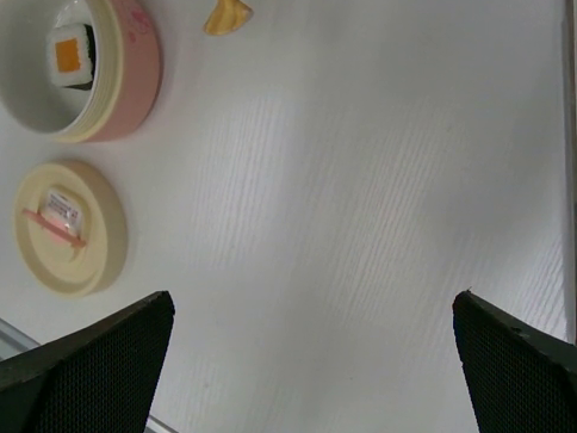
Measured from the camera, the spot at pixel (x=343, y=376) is 32cm away.
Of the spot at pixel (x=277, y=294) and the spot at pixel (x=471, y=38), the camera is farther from the spot at pixel (x=277, y=294).
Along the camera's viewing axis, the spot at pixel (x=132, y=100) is 33cm out.
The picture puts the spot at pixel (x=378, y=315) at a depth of 30cm.
